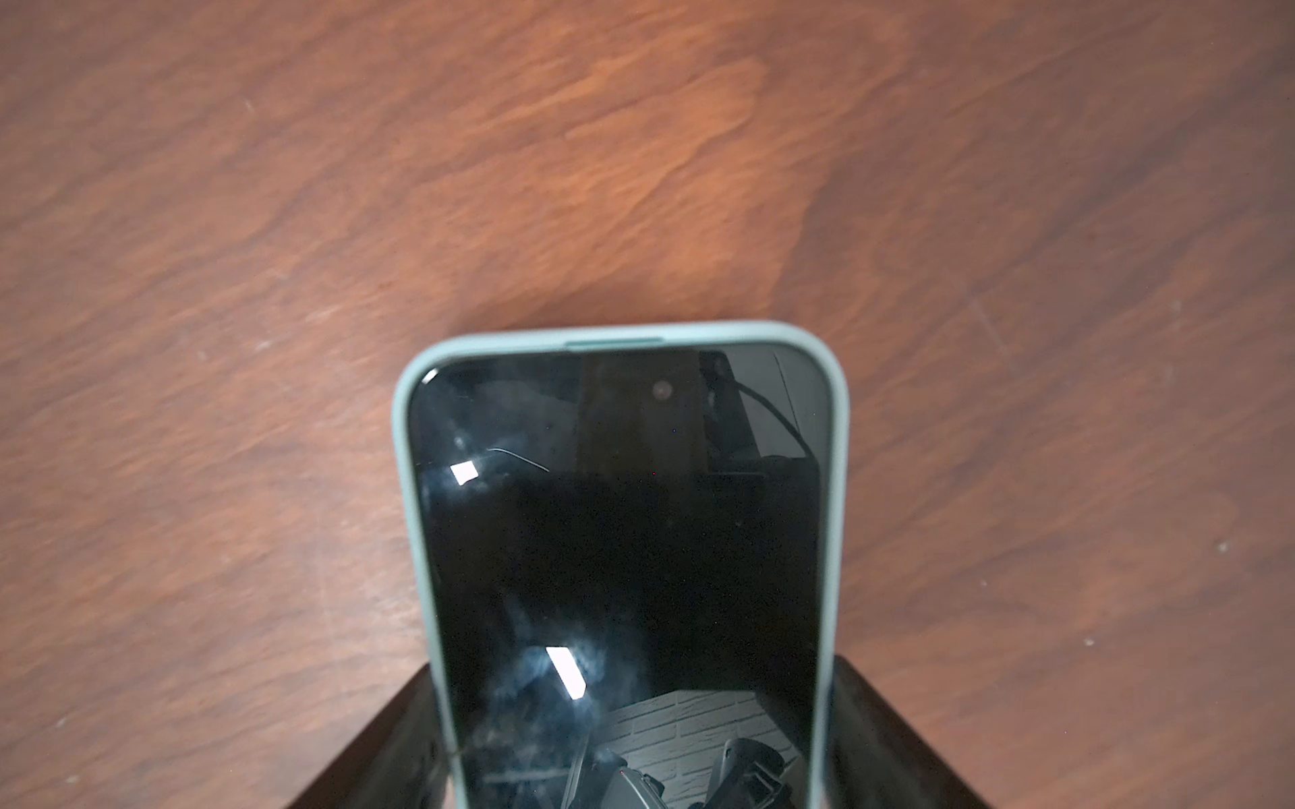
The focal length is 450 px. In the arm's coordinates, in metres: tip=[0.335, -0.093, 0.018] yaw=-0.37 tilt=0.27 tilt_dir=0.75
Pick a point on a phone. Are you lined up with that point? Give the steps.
Phone: at (622, 467)
Where the gripper would land: (639, 670)
Error right in the picture: about -0.003 m
Error up in the picture: about 0.045 m
Picture right, in the arm's axes = (cos(yaw), sin(yaw)) = (cos(-0.37), sin(-0.37)) = (0.932, -0.362)
Picture up, in the arm's axes = (-sin(yaw), cos(yaw)) = (0.362, 0.932)
Move = error right * picture right + error up * picture up = -0.003 * (0.932, -0.362) + 0.045 * (0.362, 0.932) = (0.013, 0.043) m
Goal = tip + move = (0.335, -0.093) + (0.013, 0.043) = (0.348, -0.050) m
Length of the move = sqrt(0.013^2 + 0.043^2) = 0.045 m
Lined up (within 0.02 m)? 0.045 >= 0.02, so no
